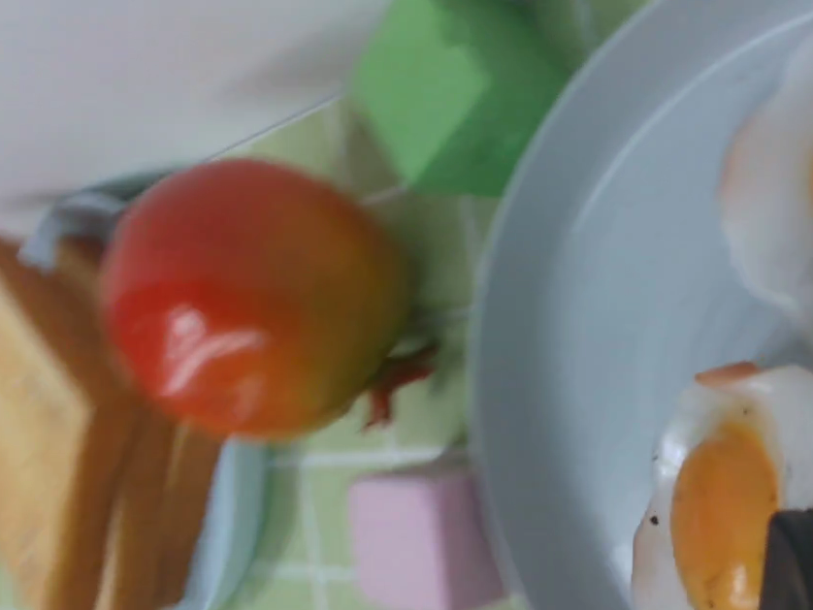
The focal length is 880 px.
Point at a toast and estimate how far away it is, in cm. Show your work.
Location: (43, 405)
Edge pixels: (28, 606), (56, 269)
Size in pixels = √((56 - 28)² + (606 - 269)²) = 338 px
Actual size ≈ 13.5 cm
Depth = focal length · actual size / size in pixels = 880 · 13.5 / 338 = 35.1 cm
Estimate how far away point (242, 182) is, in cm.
22.4
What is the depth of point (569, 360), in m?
0.23
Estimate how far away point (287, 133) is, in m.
0.30
